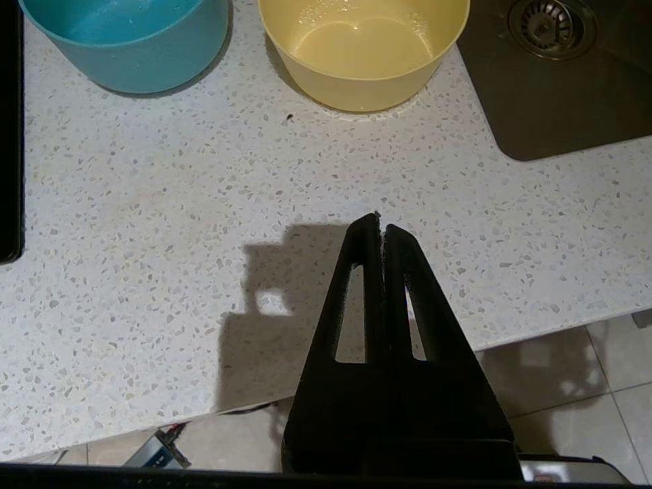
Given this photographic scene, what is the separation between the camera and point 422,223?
11.14 inches

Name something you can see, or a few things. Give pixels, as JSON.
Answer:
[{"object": "yellow bowl", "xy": [364, 51]}]

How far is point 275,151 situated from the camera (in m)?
0.304

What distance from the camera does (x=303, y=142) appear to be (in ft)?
1.005

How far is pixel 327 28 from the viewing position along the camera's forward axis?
325mm

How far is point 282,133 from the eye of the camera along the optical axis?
30.8cm

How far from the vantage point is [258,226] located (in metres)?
0.290
